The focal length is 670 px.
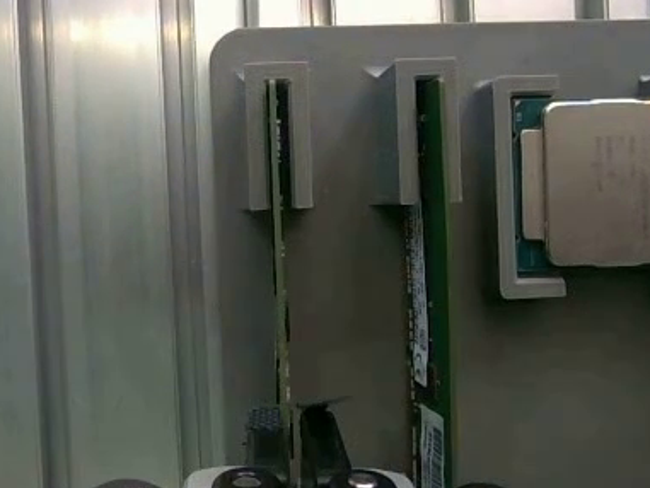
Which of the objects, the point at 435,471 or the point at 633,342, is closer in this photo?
the point at 435,471

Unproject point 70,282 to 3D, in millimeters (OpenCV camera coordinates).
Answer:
(-72, 11, 184)

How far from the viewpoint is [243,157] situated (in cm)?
17.9

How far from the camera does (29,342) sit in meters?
0.183

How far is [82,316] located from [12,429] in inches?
1.48

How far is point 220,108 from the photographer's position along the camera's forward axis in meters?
0.181

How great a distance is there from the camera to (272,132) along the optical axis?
15.9cm

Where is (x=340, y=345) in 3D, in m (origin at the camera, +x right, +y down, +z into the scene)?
(0.004, 0.028, 0.186)

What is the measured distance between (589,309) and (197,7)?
139 mm

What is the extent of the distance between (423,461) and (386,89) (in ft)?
0.316

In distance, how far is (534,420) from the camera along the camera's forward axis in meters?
0.194

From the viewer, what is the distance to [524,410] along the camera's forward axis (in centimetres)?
19.4

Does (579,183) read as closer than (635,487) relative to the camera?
Yes

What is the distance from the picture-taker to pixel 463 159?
187 mm

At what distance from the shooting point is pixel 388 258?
0.612 ft

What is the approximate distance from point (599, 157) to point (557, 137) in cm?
1.2

